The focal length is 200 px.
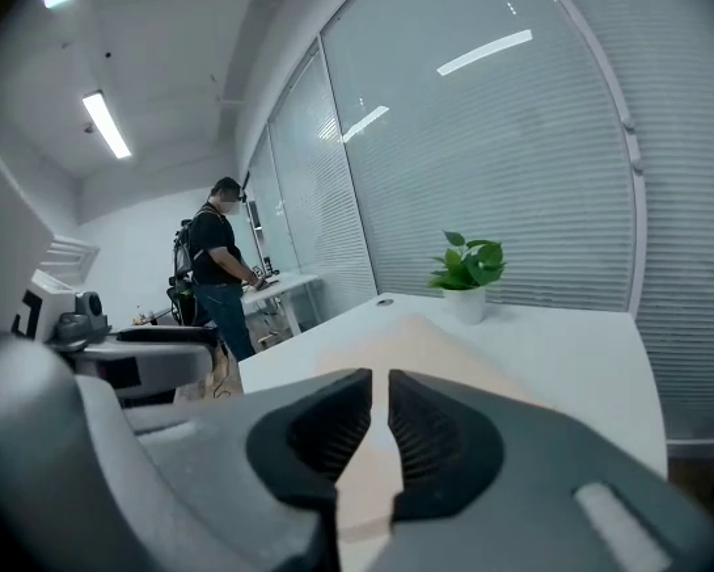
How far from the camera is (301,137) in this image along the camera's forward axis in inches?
47.73

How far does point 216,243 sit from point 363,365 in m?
1.320

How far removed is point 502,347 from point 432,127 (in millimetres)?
726

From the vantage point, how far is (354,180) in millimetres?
958

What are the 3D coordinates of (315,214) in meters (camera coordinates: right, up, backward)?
(-0.314, 0.520, -1.391)

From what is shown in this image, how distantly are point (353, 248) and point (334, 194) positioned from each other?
35.1 cm

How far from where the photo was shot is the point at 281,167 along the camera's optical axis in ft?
5.372

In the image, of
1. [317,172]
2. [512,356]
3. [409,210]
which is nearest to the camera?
[512,356]

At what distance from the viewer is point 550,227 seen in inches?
15.66

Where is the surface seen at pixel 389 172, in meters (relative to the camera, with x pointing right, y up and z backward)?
(0.136, 0.494, -0.773)

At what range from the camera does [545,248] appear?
0.429m

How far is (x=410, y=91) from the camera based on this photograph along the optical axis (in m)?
0.540

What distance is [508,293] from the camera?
564 millimetres

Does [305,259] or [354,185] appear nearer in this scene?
[354,185]

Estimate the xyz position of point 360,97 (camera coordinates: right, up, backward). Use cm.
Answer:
(-0.3, 89.9, -71.9)

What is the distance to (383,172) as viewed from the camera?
79.9cm

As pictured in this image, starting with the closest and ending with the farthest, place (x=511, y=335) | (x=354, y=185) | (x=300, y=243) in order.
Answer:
(x=511, y=335) < (x=354, y=185) < (x=300, y=243)

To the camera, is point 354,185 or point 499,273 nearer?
point 499,273

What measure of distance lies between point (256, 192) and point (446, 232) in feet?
9.656

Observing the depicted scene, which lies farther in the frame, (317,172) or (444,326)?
(317,172)

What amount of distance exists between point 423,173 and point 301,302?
198.5cm

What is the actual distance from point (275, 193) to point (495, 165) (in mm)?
2048

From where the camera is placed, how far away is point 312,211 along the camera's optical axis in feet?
4.645
